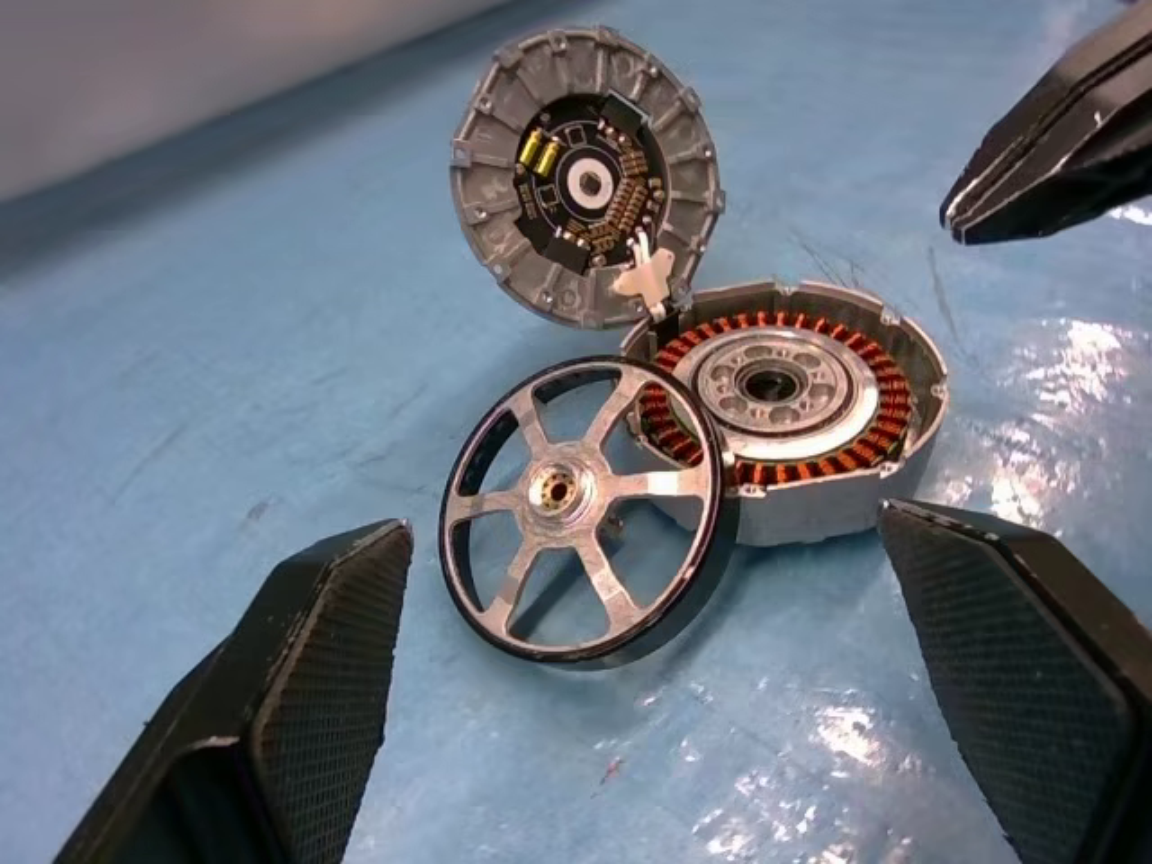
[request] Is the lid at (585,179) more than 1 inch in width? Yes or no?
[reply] yes
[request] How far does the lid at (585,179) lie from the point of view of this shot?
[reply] about 22.1 centimeters
